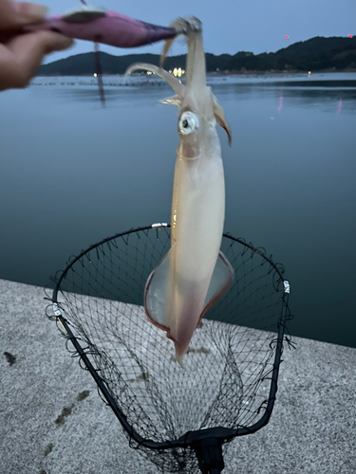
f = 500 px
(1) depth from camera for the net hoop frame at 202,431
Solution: About 0.903 metres
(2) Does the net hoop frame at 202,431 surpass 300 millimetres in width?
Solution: Yep
